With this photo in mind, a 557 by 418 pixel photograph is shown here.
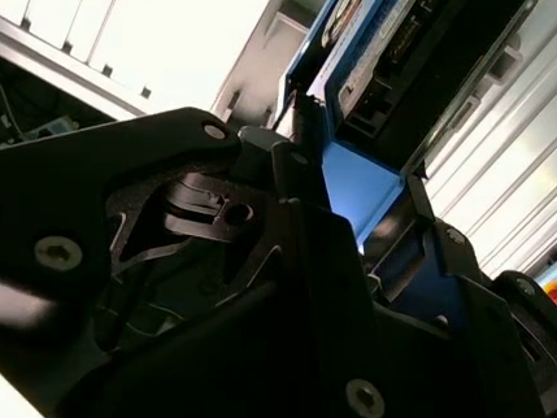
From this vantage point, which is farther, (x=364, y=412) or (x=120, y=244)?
(x=120, y=244)

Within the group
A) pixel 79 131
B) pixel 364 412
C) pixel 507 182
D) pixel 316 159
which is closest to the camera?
pixel 364 412

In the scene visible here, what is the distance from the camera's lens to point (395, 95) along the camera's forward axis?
0.430 feet

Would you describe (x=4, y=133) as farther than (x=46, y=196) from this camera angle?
Yes

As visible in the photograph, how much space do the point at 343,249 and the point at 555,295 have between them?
50.4 cm

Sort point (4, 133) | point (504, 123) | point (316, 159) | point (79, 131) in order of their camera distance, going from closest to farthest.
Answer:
point (79, 131)
point (316, 159)
point (504, 123)
point (4, 133)

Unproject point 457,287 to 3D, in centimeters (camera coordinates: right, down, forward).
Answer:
(3.5, 1.5, 9.9)

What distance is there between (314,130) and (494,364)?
0.08 metres

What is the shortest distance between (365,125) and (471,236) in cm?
44.3

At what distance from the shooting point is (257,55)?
44.9 centimetres

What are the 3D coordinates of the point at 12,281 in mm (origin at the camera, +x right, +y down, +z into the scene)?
(-32, 9, 64)

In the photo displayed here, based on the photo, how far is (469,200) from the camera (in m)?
0.51

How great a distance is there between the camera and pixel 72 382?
0.220 ft

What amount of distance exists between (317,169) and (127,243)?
0.04 meters

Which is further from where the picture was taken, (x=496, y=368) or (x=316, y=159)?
(x=316, y=159)

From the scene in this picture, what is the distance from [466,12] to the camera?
12.1 cm

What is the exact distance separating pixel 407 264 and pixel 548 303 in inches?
1.31

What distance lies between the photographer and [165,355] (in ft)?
0.22

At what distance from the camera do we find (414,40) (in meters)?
0.13

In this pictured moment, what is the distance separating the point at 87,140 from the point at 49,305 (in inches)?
1.37

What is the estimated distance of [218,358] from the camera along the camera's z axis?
7.1 centimetres

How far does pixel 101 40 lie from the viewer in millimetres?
462

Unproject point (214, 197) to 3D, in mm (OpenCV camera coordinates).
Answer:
(-13, -2, 108)
